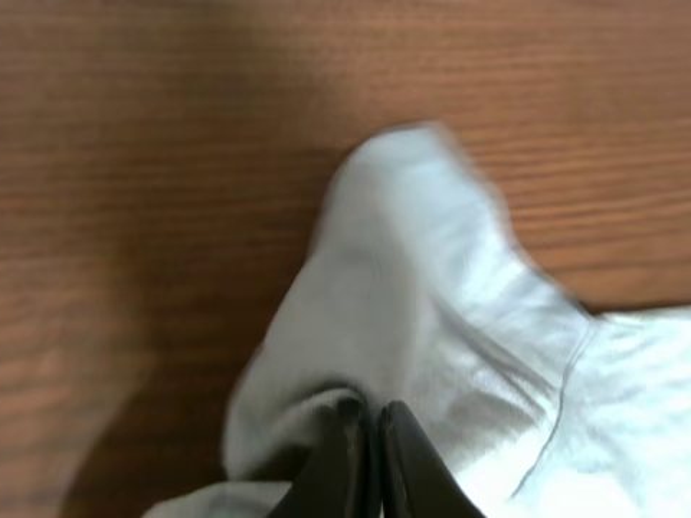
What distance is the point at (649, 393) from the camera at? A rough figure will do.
About 0.22 m.
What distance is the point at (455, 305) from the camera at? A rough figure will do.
About 0.20 m.
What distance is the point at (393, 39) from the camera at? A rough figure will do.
About 0.20 m.
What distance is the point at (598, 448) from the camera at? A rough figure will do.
About 0.21 m.
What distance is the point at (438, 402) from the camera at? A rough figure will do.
About 0.19 m.
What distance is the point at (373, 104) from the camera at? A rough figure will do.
About 0.20 m.
